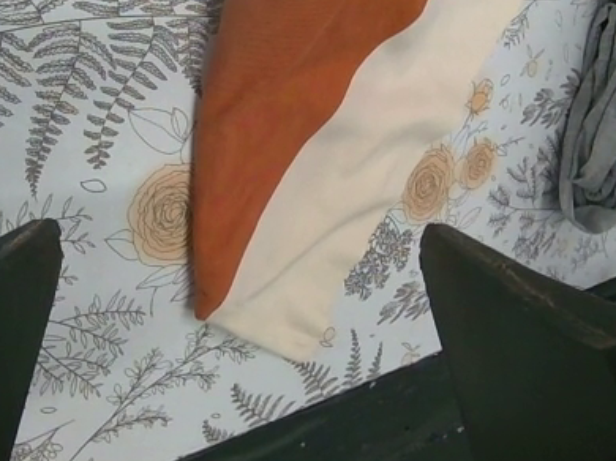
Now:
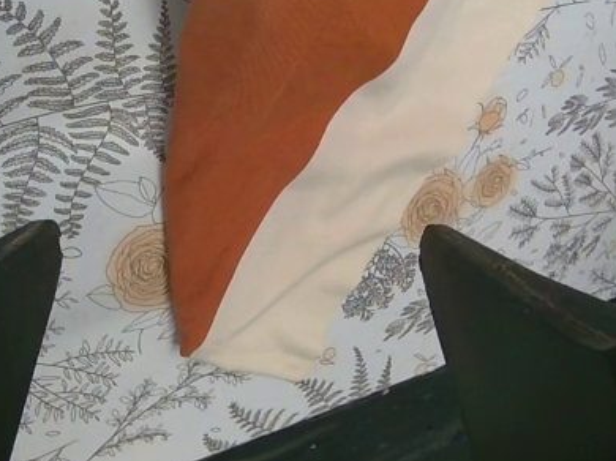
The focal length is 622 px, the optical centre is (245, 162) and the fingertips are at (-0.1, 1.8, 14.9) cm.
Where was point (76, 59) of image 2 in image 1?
out of view
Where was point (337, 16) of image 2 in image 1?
out of view
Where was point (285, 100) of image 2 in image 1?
[326, 36]
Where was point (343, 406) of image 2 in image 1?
[335, 397]
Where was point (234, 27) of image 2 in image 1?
out of view
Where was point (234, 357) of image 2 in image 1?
[244, 328]
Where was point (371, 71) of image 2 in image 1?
[398, 24]
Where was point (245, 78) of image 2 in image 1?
out of view
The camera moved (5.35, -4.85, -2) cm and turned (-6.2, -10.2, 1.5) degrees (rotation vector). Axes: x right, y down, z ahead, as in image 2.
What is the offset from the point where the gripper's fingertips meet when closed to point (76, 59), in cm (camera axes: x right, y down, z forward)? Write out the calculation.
Same point in image 1: out of view, so can't triangulate
Estimated depth: about 21.2 cm
Right of the camera = (x - centre x) * depth / focal length = (76 - 245) * 21.2 / 622 = -5.8 cm
Down from the camera = (y - centre y) * depth / focal length = (59 - 162) * 21.2 / 622 = -3.5 cm
Offset = (right, down, depth) - fingertips = (-5.8, -3.5, 21.2) - (-0.1, 1.8, 14.9) = (-5.7, -5.3, 6.3) cm
Would closing now pinch that exact spot? no
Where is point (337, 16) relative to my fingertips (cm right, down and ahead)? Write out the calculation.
Same point in image 1: out of view, so can't triangulate
Estimated depth: about 22.1 cm
Right of the camera = (x - centre x) * depth / focal length = (337 - 245) * 22.1 / 622 = 3.3 cm
Down from the camera = (y - centre y) * depth / focal length = (16 - 162) * 22.1 / 622 = -5.2 cm
Offset = (right, down, depth) - fingertips = (3.3, -5.2, 22.1) - (-0.1, 1.8, 14.9) = (3.4, -7.0, 7.2) cm
Would closing now pinch that exact spot? no
